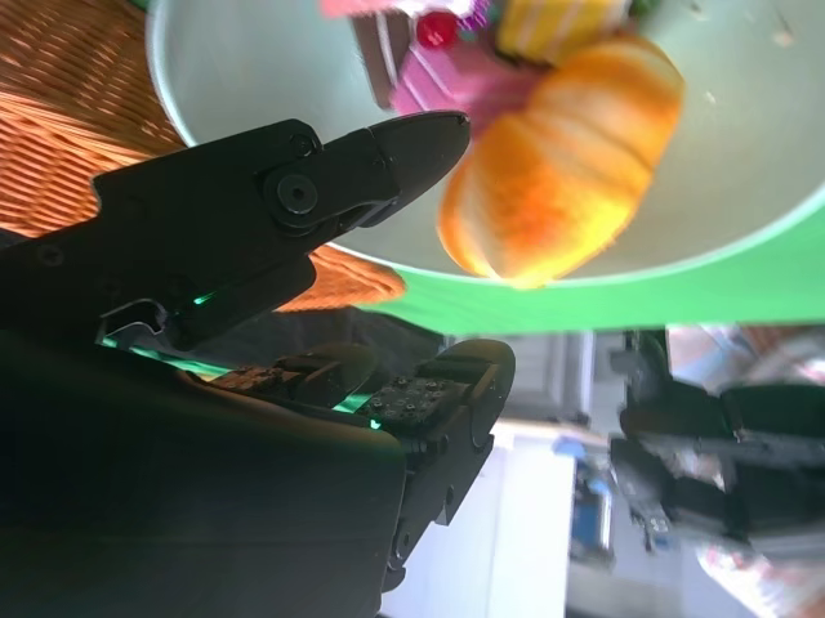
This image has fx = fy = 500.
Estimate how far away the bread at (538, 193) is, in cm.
17.2
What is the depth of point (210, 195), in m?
0.074
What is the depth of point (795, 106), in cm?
15.4
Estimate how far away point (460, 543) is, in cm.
234.3
